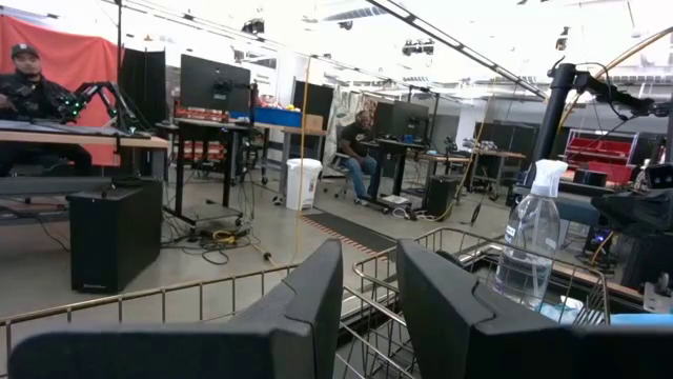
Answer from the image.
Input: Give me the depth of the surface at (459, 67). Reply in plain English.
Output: Looks like 567 centimeters.
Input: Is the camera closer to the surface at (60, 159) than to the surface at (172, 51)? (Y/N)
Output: Y
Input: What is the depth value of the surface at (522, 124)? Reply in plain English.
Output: 563 centimeters from the camera.
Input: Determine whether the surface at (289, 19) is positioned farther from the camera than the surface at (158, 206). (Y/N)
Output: Y
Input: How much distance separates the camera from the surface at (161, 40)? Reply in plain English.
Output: Its depth is about 501 centimeters.
